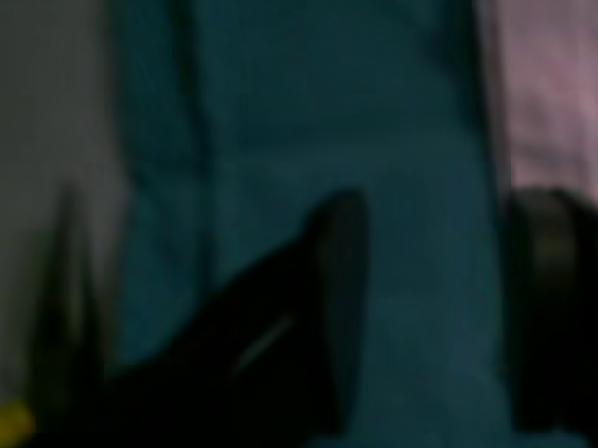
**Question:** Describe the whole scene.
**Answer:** The view is dim and out of focus, with a broad band of material running from top to bottom and a greyish surface to its left. Dark gripper parts reach up from the bottom edge, and a different material shows at the upper right.

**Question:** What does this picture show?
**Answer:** It is a dark, blurry close-up of fabric-like surfaces with the black fingers of a gripper in front of them.

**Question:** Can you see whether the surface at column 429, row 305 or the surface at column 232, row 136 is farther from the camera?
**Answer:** surface at column 232, row 136

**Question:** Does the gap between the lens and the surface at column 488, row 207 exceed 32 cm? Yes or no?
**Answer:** No

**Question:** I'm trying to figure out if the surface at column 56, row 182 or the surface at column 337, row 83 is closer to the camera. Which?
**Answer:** surface at column 337, row 83

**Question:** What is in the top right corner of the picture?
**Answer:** A pink cloth-like material

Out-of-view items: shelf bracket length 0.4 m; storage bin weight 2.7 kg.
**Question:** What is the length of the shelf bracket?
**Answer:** 0.4 m

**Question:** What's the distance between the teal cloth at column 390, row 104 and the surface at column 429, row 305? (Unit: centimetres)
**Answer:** 6

